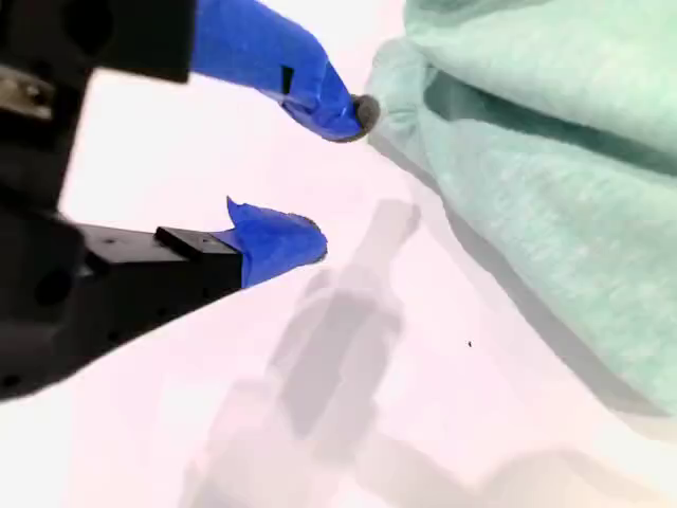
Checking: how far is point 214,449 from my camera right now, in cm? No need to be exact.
21cm
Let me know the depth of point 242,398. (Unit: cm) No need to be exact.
21cm
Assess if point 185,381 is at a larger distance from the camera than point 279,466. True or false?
True
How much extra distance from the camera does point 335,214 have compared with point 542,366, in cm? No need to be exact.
7cm
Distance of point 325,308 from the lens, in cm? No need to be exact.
19cm
